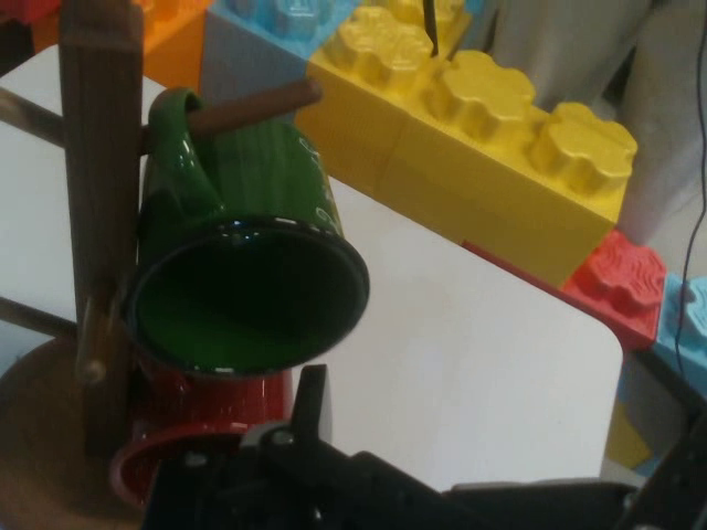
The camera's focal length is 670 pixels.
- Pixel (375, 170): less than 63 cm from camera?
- No.
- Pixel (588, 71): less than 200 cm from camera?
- Yes.
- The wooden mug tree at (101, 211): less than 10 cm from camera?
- No.
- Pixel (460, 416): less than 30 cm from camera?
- No.
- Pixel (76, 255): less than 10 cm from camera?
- No.
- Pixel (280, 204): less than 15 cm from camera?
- No.
